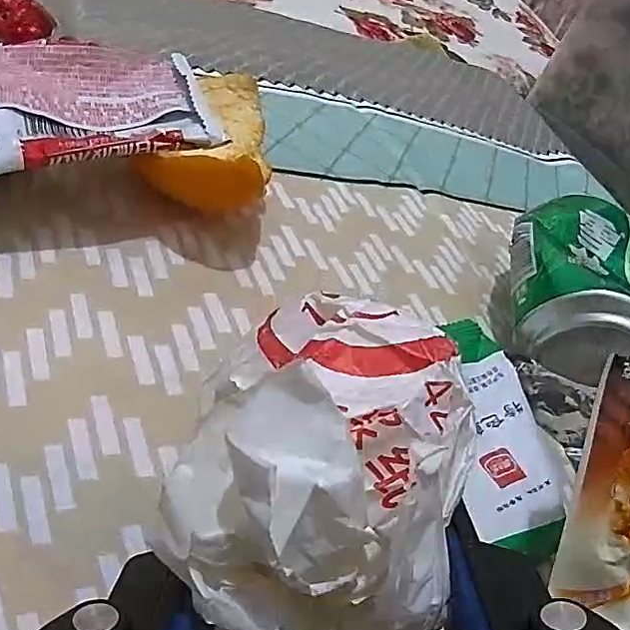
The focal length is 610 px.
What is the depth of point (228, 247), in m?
0.204
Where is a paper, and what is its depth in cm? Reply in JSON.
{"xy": [310, 499], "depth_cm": 8.0}
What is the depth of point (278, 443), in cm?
8.5
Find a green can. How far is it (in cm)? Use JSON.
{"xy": [587, 279], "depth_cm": 21.0}
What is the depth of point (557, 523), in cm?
17.6
